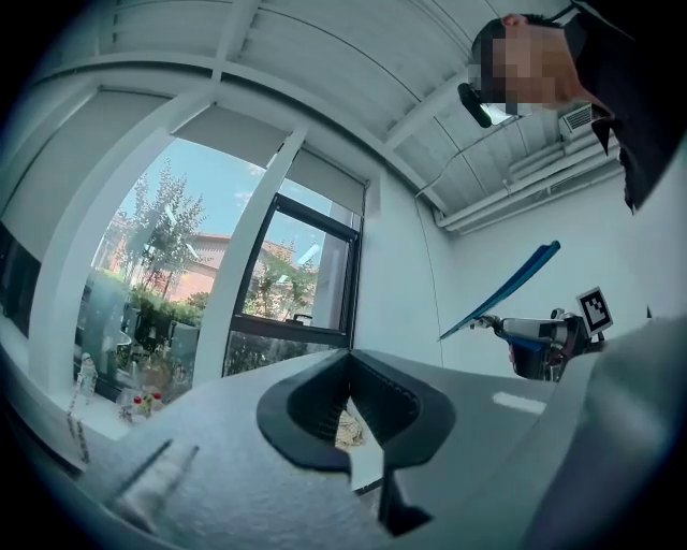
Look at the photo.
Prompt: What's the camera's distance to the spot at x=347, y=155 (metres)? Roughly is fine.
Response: 1.32 m

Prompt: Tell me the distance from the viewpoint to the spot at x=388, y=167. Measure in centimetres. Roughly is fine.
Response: 155 cm

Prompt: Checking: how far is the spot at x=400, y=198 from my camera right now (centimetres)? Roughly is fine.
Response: 153 cm

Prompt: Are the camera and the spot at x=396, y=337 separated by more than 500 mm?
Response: Yes

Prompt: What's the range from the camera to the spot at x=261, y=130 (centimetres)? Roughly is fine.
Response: 94 cm

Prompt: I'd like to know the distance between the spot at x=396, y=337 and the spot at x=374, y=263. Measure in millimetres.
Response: 528 mm

